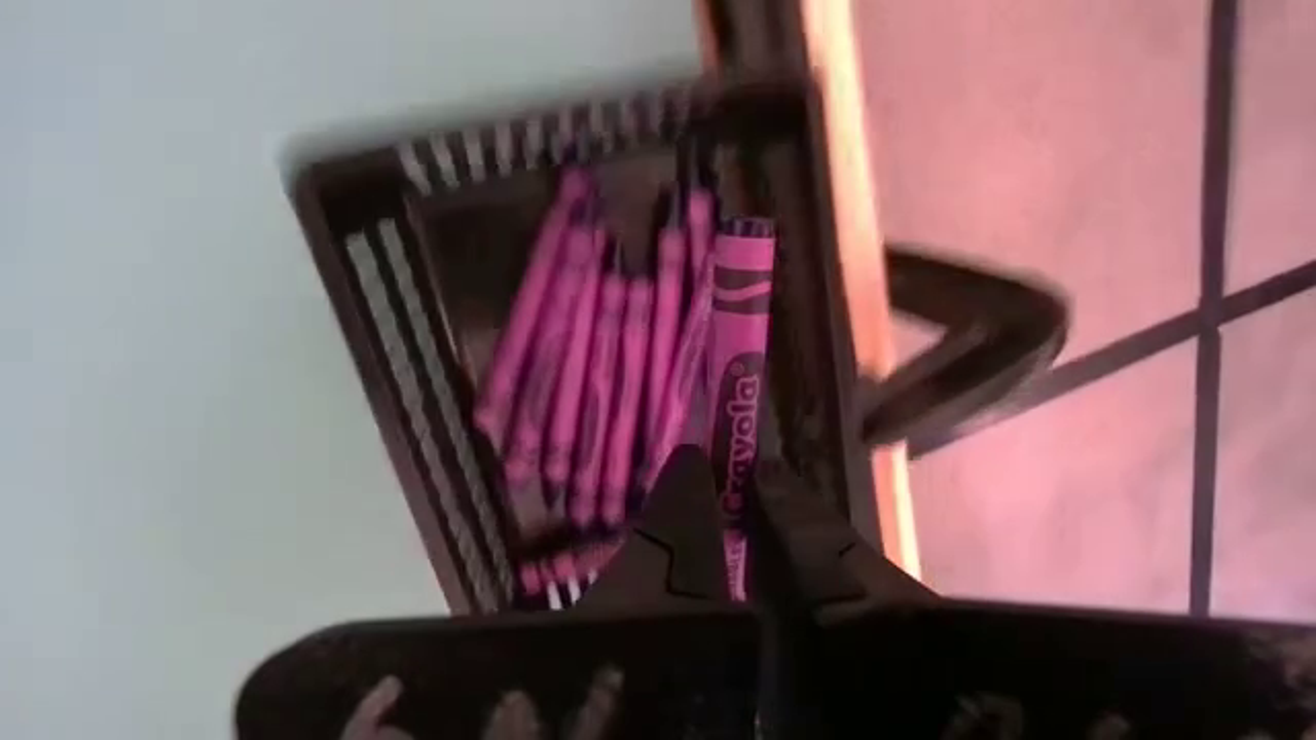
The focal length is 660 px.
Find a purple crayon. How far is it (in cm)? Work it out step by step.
Pixel: (500, 379)
Endpoints: (487, 432), (573, 168)
Size in the image = sqrt((573 - 487)^2 + (432 - 168)^2) = 278 px
True size ≈ 7.6 cm
Depth = focal length * true size / size in the image = 660 * 7.6 / 278 = 18.0 cm
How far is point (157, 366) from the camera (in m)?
0.169
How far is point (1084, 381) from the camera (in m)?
1.307
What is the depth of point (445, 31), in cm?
16.7
